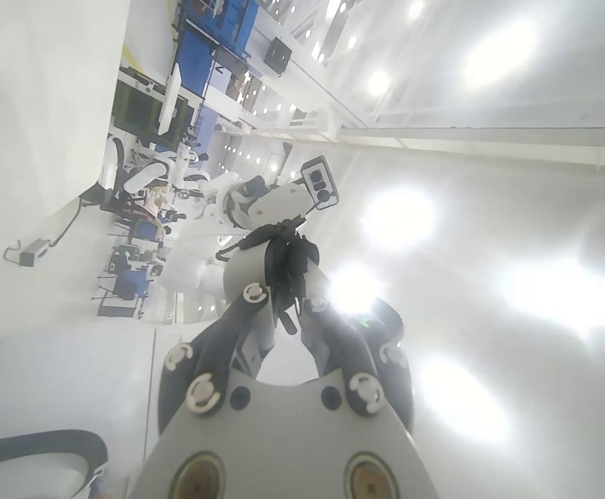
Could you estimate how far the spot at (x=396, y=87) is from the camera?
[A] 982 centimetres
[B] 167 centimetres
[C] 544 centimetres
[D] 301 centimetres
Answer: [D] 301 centimetres
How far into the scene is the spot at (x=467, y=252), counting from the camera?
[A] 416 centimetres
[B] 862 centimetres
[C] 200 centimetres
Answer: [C] 200 centimetres
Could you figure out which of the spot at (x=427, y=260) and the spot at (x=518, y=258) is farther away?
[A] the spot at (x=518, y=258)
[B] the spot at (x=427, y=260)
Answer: [B] the spot at (x=427, y=260)
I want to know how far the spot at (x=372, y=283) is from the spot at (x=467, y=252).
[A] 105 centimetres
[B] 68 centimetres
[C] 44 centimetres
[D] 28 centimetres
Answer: [A] 105 centimetres
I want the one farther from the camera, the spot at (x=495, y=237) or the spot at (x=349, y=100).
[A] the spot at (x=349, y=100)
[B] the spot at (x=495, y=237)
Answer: [A] the spot at (x=349, y=100)
